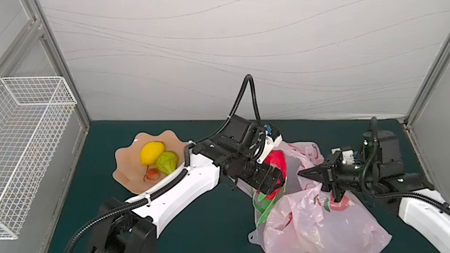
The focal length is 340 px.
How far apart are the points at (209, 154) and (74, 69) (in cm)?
70.8
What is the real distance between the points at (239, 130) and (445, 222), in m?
0.394
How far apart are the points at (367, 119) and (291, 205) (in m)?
0.713
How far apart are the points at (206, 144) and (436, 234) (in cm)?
42.1
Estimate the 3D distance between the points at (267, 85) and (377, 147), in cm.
58.2
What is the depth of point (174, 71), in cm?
110.1
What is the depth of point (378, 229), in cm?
81.2
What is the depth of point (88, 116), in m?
1.247
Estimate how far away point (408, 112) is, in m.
1.264
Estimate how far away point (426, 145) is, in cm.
123.5
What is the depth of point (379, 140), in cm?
65.0
